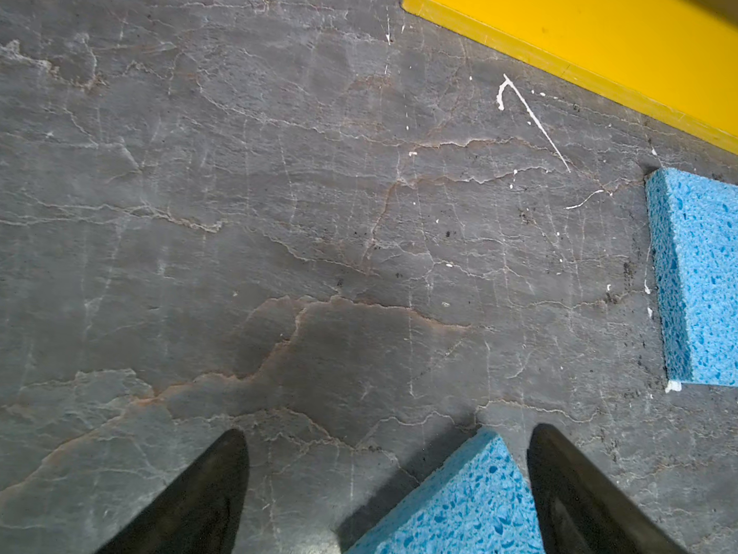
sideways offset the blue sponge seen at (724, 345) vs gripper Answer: 19.0cm to the right or so.
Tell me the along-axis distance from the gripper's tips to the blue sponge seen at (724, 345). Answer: 9.1cm along the approach axis.
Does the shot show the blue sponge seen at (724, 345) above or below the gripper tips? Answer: In the shot, the blue sponge seen at (724, 345) is above the gripper tips.
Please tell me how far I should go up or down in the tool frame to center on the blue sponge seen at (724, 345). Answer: Shift 4.5cm down.
